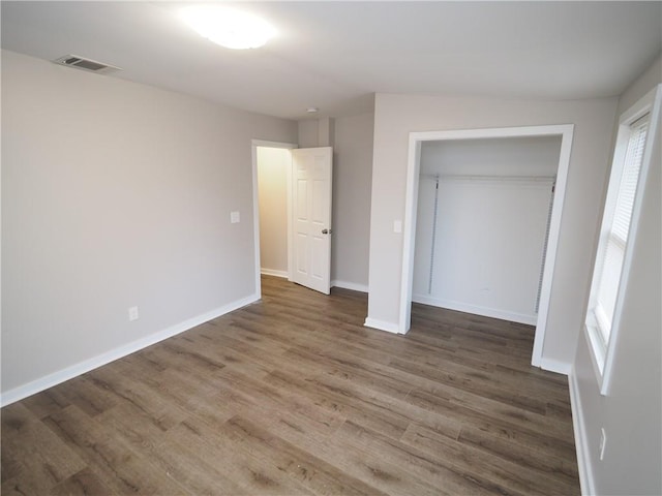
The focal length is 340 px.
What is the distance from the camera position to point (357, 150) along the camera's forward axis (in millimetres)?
4812

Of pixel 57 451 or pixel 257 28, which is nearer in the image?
pixel 257 28

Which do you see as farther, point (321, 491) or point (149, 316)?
point (149, 316)

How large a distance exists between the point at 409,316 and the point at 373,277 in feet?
1.94

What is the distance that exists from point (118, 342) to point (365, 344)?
2341 mm

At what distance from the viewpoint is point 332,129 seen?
16.0ft

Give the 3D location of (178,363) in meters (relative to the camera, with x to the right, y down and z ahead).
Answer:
(-1.38, 1.04, 3.10)

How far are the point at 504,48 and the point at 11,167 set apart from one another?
3173 millimetres

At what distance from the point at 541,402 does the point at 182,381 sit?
2842 millimetres

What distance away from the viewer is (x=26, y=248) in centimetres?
249

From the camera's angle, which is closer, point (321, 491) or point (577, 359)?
point (321, 491)

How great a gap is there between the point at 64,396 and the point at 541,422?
11.5ft

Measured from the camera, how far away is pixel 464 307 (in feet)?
14.5

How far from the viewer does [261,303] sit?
4.63 m

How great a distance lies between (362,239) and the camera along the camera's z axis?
5016 millimetres

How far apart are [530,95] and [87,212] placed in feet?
12.0

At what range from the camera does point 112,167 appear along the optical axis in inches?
115

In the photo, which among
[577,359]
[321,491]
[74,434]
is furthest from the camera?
[577,359]

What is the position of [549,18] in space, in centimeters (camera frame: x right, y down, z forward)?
(88, -93, 138)

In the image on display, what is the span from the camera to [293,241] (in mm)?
5414

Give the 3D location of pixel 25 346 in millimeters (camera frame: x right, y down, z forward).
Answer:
(-2282, 737, 2562)

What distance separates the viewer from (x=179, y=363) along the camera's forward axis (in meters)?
3.10

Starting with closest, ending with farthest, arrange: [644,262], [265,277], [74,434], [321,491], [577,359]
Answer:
[644,262] → [321,491] → [74,434] → [577,359] → [265,277]
